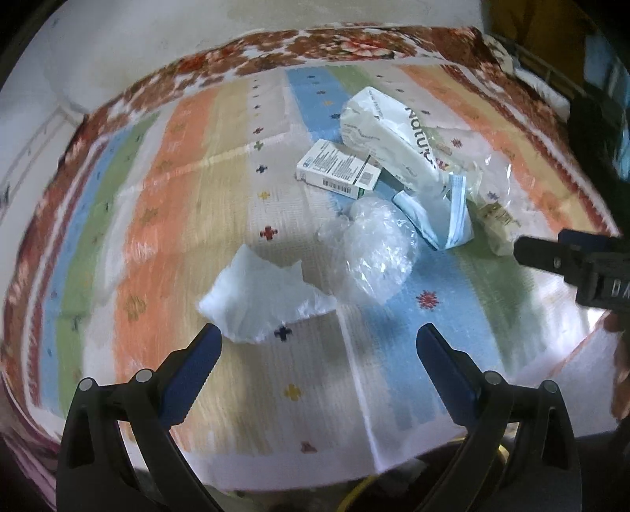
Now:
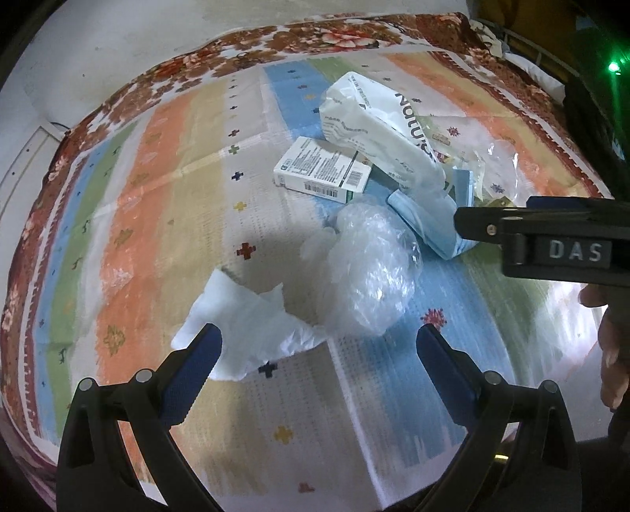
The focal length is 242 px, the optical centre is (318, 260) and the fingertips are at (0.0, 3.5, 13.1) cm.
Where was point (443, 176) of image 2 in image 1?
[442, 181]
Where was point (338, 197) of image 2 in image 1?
[351, 193]
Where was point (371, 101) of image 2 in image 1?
[384, 113]
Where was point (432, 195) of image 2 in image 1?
[432, 197]
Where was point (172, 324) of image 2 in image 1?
[196, 294]
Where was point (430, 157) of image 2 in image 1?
[431, 164]
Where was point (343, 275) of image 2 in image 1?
[354, 251]
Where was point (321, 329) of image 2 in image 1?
[333, 298]
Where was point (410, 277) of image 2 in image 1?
[408, 259]
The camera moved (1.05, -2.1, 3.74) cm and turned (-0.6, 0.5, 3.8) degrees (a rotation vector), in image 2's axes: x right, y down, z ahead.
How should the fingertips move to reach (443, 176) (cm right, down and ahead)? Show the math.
In image 1: (442, 181)
Lens distortion: too large to triangulate
Depth ≈ 18.3 cm
Right of the camera ≈ 11.0 cm
Down from the camera ≈ -7.3 cm
From the fingertips = (right, down, depth) - fingertips = (11.0, -7.3, 18.3) - (0.0, 3.5, 13.1) = (11.0, -10.8, 5.2) cm
Is that point where the fingertips would close? no
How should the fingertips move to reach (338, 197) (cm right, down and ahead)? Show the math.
In image 1: (351, 193)
Lens distortion: small
Corrected for the turn = (351, 193) rotated by (0.6, -0.5, -3.8) degrees = (344, 188)
Shift in y = 188 - 197 = -9 px, too small to triangulate
Depth ≈ 24.6 cm
Right of the camera ≈ 2.1 cm
Down from the camera ≈ -6.6 cm
From the fingertips = (right, down, depth) - fingertips = (2.1, -6.6, 24.6) - (0.0, 3.5, 13.1) = (2.1, -10.1, 11.5) cm
Is that point where the fingertips would close? no
